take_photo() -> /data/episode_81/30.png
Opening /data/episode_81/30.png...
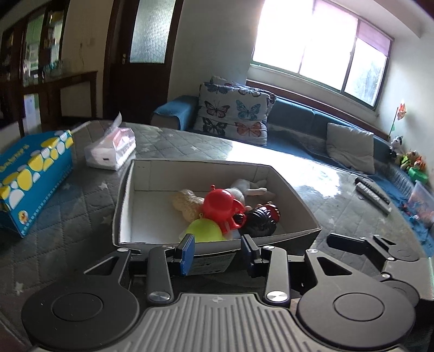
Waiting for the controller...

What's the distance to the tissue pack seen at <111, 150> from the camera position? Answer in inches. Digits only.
14.9
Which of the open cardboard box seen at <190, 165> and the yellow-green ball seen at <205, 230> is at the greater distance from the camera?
open cardboard box
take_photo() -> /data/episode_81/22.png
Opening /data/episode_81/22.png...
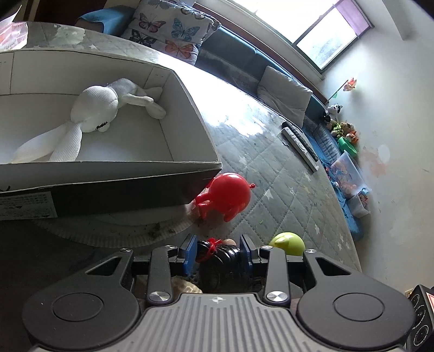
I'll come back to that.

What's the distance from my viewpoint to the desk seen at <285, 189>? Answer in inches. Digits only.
14.8
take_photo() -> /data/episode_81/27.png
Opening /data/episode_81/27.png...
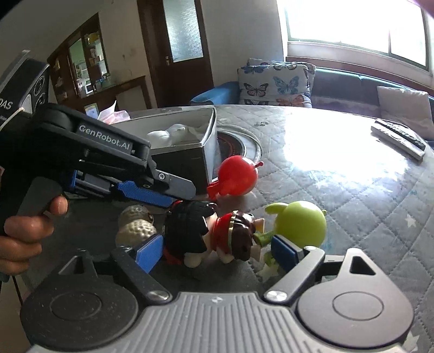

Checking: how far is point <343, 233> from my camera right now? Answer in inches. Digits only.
7.2
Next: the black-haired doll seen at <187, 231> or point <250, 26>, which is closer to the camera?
black-haired doll seen at <187, 231>
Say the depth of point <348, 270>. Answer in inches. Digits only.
2.5
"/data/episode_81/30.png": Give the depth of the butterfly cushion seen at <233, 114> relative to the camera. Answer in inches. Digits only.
62.0
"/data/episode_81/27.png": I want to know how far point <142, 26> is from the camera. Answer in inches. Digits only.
70.3
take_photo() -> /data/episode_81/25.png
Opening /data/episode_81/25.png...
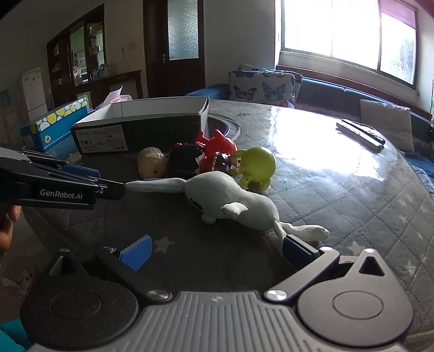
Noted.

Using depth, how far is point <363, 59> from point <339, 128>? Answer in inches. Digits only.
98.7
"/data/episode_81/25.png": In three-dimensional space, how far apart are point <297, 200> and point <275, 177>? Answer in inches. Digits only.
2.2
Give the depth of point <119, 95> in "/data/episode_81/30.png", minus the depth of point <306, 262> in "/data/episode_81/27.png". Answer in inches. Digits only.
78.5
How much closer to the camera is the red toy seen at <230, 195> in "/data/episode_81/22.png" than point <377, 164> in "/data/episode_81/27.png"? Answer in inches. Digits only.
2.0
